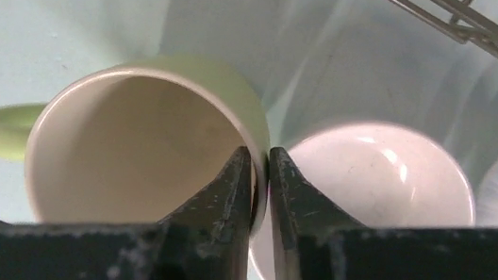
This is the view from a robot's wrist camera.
### To look directly at the yellow-green mug near 131,140, should a person sharing the camera's viewpoint turn right or left?
left

### Would the test x < width / 2 evaluate to true for the yellow-green mug near 131,140?
yes

